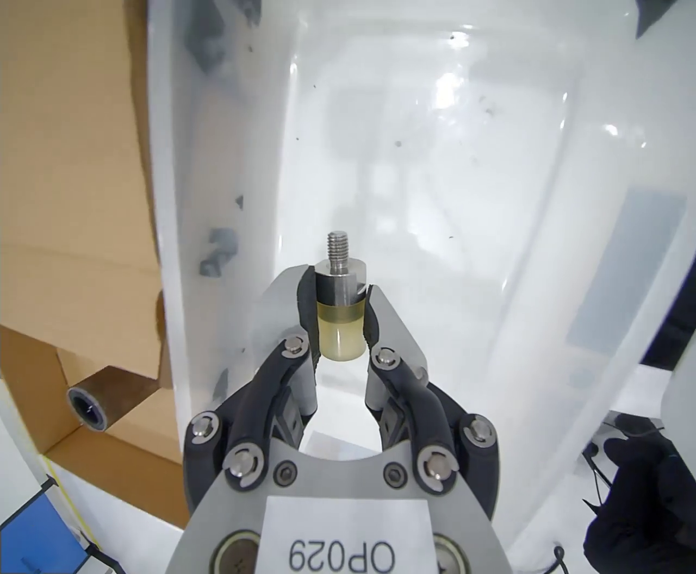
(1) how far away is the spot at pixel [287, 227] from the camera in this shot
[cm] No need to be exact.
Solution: 19
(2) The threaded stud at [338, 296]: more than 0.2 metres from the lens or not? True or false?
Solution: False
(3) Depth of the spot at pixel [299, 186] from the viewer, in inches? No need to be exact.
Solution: 7
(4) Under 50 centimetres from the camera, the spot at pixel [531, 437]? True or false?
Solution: True
